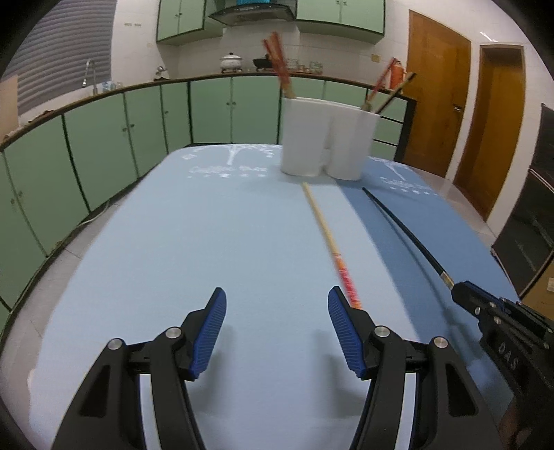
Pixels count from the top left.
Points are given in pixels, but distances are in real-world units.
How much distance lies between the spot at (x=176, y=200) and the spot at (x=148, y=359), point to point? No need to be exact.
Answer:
23 cm
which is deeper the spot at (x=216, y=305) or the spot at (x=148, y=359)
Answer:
the spot at (x=216, y=305)
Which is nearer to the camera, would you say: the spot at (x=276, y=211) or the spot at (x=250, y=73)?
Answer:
the spot at (x=276, y=211)
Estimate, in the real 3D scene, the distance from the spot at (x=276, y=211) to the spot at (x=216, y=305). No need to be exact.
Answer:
16 cm
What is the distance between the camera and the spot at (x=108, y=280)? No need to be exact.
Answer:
15 cm
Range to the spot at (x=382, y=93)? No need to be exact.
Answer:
133 cm
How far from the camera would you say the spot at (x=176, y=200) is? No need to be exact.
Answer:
26 cm
